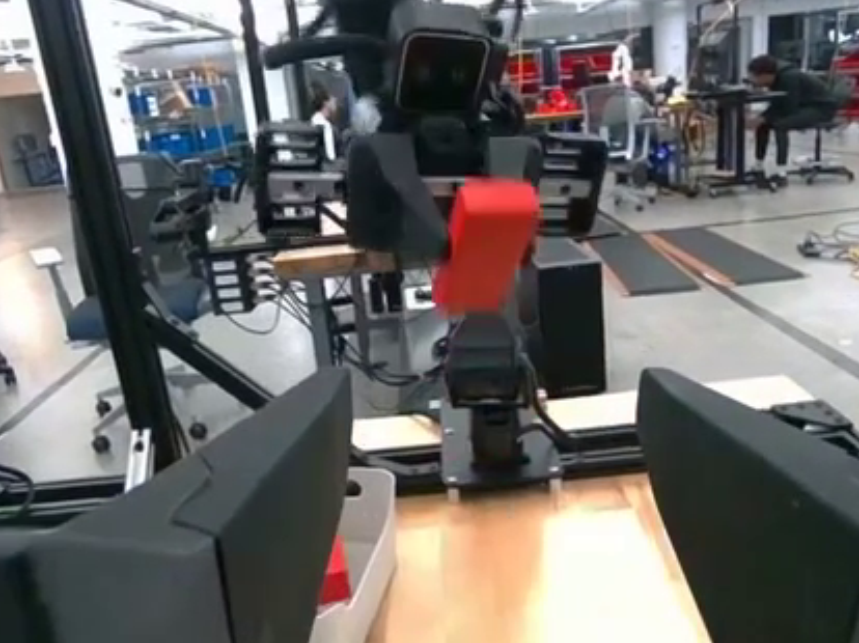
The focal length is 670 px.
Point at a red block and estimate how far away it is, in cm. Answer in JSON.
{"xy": [494, 214], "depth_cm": 27.5}
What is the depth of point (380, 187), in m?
0.33
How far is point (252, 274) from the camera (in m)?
2.03
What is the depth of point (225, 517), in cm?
6.1
